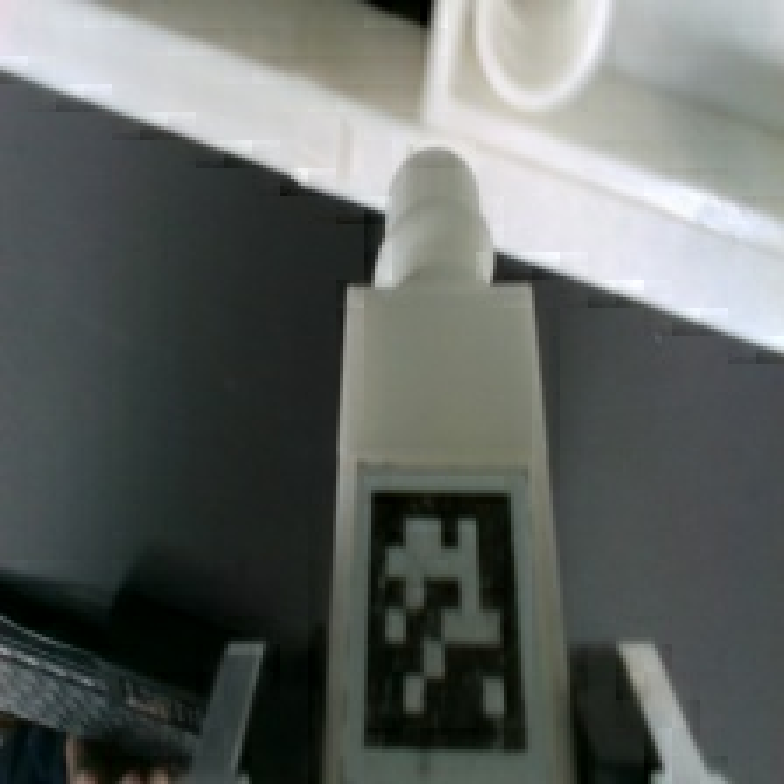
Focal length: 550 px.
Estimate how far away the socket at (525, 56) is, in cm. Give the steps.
Real size ≈ 3.1 cm
Edge pixels: (477, 56), (596, 56)
Apparent size = 596 − 477 = 119 px
Depth = focal length × real size / apparent size = 550 × 3.1 / 119 = 14.3 cm
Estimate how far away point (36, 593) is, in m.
0.407
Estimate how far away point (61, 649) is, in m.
0.389
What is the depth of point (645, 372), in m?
0.232
